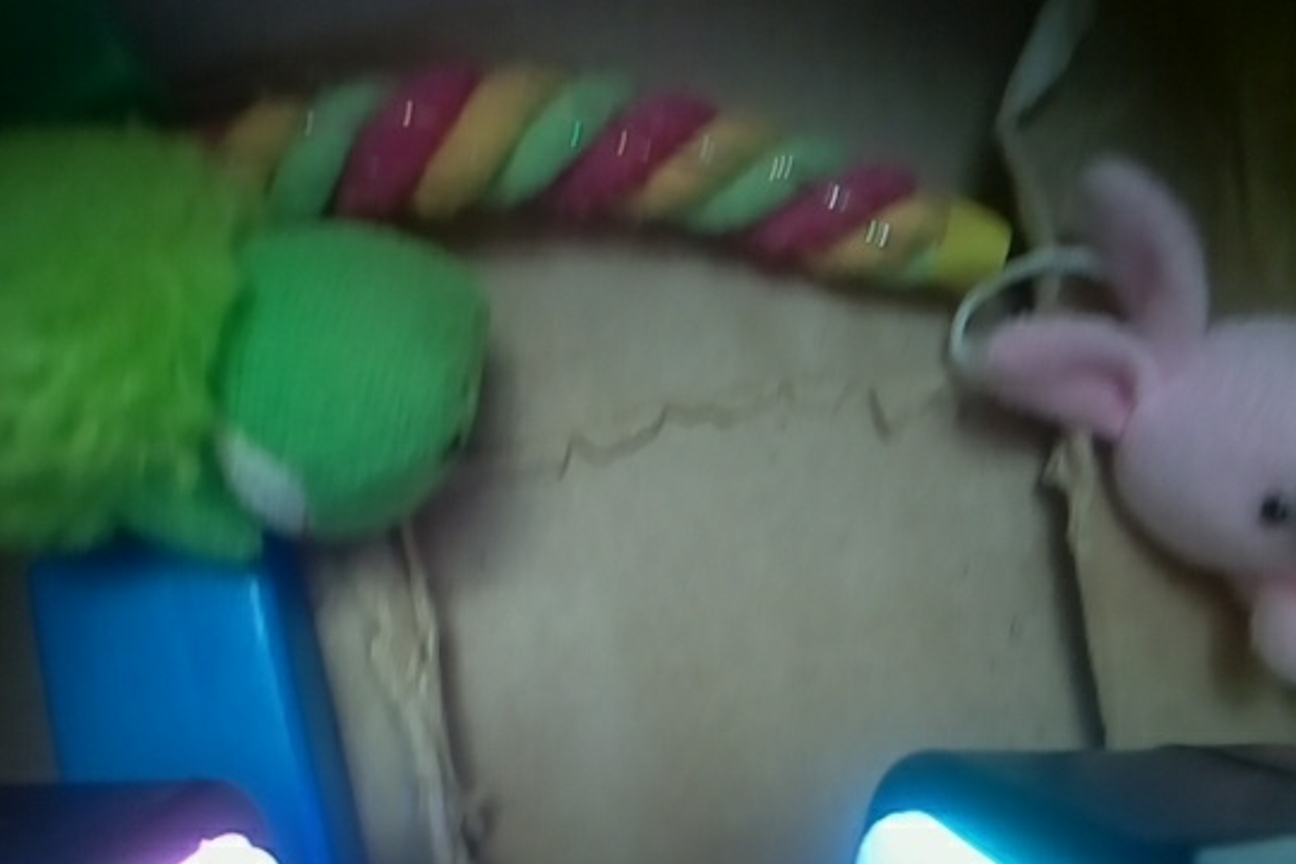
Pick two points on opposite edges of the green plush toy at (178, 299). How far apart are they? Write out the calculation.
Real size ~ 4.2 cm
Edge pixels: (169, 543), (185, 140)
Apparent size = sqrt((185 - 169)**2 + (543 - 140)**2) = 403 px
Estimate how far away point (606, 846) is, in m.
0.118
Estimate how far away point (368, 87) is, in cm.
10.1
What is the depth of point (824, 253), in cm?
11.7
